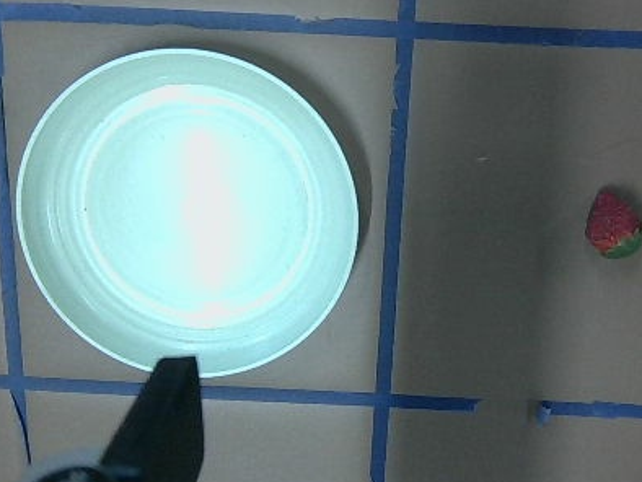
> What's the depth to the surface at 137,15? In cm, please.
About 43.6 cm from the camera.
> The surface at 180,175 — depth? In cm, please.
45.8 cm from the camera.
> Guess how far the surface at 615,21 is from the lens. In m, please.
Approximately 0.415 m.
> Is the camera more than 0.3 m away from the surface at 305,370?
yes
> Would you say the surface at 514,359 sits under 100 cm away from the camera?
yes
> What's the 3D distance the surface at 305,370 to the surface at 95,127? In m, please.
roughly 0.198 m
